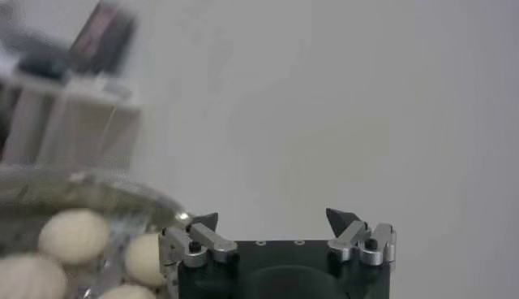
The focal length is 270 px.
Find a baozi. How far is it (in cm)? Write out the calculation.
Position in the image: (74, 236)
Opposite edges: (73, 210), (73, 263)
Size in pixels = 263 − 210 = 53 px
Actual size ≈ 6.8 cm
Depth = focal length × actual size ÷ size in pixels = 270 × 6.8 ÷ 53 = 34.6 cm
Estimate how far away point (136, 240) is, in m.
0.377
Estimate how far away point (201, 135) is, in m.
0.699
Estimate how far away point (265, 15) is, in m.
0.630
